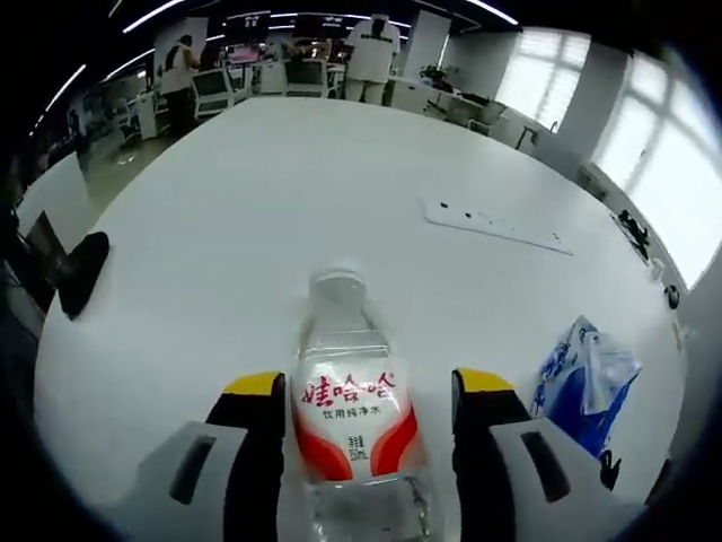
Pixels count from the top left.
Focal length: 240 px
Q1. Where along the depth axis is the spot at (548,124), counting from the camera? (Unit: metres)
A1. It's about 2.064 metres away.

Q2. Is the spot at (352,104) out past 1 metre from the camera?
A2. no

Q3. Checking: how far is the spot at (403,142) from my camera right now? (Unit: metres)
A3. It's roughly 0.413 metres from the lens.

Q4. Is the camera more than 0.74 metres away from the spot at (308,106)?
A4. no

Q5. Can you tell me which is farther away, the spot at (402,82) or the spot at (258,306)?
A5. My answer is the spot at (402,82).

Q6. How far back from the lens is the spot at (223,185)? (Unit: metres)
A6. It's about 0.238 metres away.

